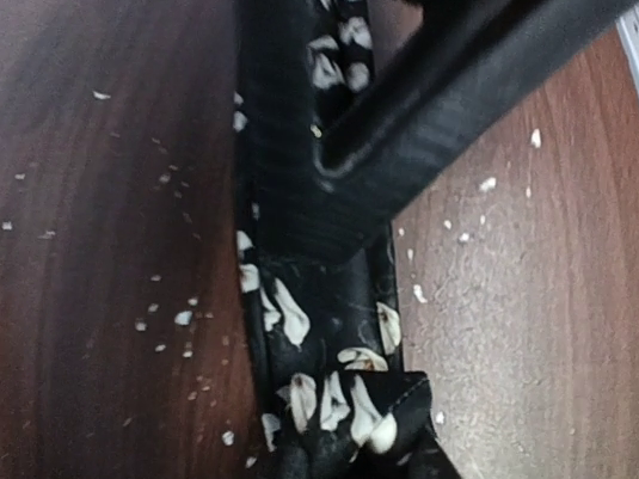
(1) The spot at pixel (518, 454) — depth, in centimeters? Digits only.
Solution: 10.7
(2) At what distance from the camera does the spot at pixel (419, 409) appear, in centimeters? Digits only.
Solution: 8.7
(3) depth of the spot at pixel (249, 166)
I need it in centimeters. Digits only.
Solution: 12.8
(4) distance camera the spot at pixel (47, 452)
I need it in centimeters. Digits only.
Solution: 10.9
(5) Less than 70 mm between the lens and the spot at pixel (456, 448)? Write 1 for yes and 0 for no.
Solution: 0
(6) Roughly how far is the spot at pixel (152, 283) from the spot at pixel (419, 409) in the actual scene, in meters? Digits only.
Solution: 0.092
